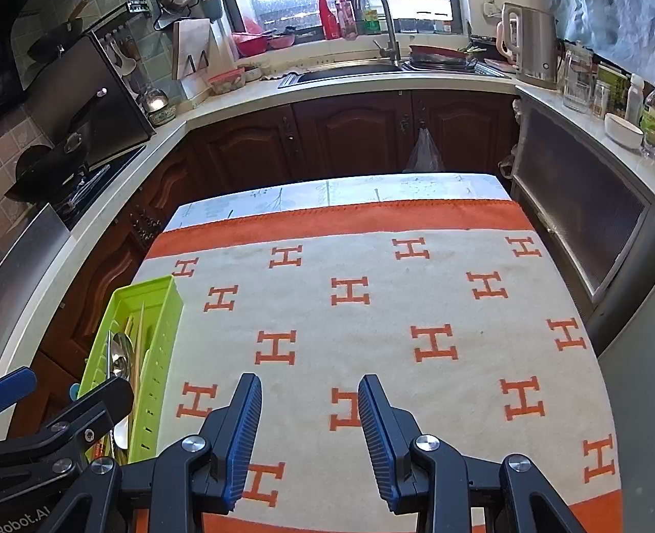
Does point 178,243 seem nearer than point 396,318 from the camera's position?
No

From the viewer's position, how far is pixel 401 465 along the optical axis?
6.8 cm

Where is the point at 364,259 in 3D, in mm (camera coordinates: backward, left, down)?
(-422, -49, -10)

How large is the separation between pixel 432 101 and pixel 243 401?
3.313ft

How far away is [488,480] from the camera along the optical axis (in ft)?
0.201

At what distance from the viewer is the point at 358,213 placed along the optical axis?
0.497 metres

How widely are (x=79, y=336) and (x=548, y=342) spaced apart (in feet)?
2.421

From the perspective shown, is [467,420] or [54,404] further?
[54,404]

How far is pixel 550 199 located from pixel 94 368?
1.090 m

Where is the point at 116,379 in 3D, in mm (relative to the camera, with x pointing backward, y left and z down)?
(-110, 94, 48)

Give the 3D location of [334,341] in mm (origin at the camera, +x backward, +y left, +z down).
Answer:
(-338, -8, 82)

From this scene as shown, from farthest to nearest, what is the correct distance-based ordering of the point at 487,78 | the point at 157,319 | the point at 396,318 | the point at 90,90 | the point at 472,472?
the point at 487,78 → the point at 90,90 → the point at 157,319 → the point at 396,318 → the point at 472,472

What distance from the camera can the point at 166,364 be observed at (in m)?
0.339

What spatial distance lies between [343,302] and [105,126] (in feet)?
3.232

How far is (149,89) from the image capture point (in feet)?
2.991

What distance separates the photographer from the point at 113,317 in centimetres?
38.2

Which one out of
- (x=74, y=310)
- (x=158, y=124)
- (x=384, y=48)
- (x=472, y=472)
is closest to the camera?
(x=472, y=472)

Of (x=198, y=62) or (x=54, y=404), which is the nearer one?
(x=54, y=404)

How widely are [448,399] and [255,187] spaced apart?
98.3 cm

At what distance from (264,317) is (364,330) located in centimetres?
12.4

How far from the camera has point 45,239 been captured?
414mm

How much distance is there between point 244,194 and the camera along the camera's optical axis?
619mm

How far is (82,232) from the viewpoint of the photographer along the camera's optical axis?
18.63 inches
